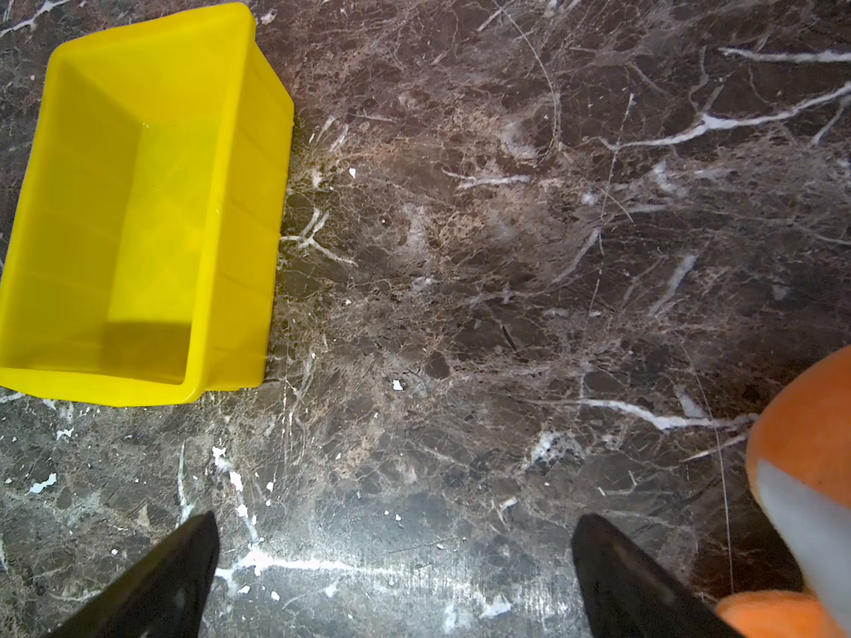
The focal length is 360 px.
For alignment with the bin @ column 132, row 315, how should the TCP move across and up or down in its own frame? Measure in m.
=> 0.215 m left and 0.041 m down.
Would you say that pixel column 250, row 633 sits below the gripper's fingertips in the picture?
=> Yes.
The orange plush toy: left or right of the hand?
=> Right.
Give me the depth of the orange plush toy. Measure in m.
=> About 0.139 m.
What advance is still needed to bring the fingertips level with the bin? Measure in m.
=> About 0.212 m.
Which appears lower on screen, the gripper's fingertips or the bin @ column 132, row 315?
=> The gripper's fingertips.
